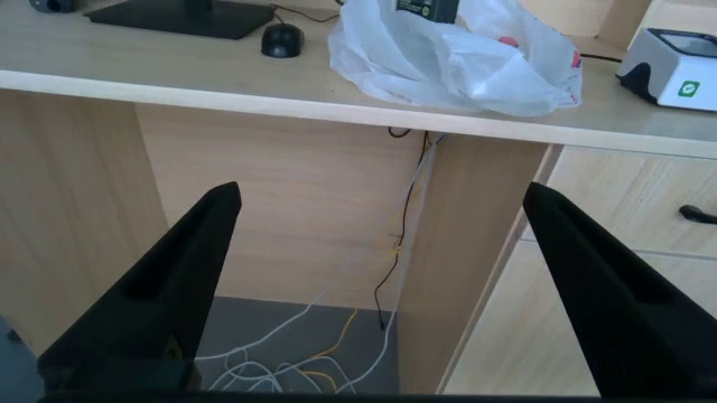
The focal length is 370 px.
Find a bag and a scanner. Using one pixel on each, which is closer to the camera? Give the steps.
Bag: pixel (459, 56), depth ≈ 27.1 cm
Scanner: pixel (672, 68), depth ≈ 40.0 cm
Compare the depths: 27.1 < 40.0
Closer to the camera: bag
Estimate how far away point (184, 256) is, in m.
0.089
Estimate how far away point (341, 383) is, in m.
1.041
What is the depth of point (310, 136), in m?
0.848
